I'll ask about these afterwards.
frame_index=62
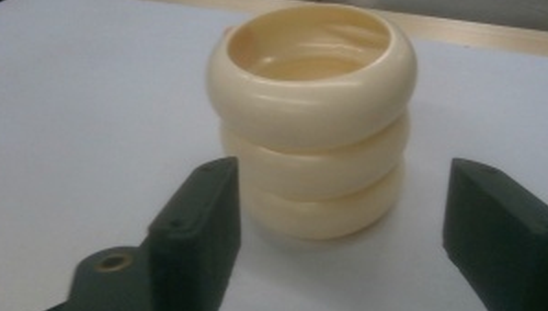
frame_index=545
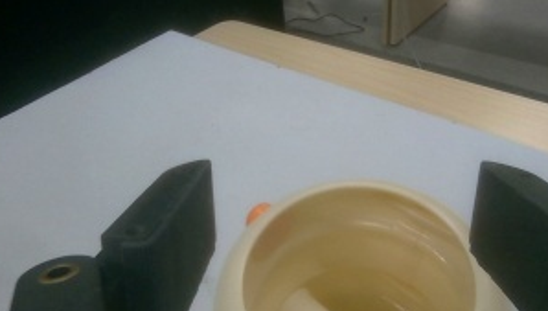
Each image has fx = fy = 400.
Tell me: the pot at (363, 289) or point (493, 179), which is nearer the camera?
Point (493, 179)
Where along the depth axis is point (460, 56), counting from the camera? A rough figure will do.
164 centimeters
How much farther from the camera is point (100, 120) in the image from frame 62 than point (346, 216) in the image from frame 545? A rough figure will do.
16 centimeters
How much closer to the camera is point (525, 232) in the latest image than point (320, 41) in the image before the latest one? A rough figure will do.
15 centimeters
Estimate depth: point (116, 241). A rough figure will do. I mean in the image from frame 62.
24 centimeters
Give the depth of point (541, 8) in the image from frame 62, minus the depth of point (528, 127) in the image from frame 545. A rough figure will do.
145 centimeters
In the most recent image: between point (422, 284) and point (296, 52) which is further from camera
Point (296, 52)
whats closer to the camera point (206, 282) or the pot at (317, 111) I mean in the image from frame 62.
Point (206, 282)
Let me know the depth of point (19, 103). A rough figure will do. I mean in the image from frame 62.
37 centimeters
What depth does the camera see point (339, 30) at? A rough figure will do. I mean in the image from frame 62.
23 centimeters
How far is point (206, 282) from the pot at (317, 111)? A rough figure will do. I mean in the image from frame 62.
10 centimeters
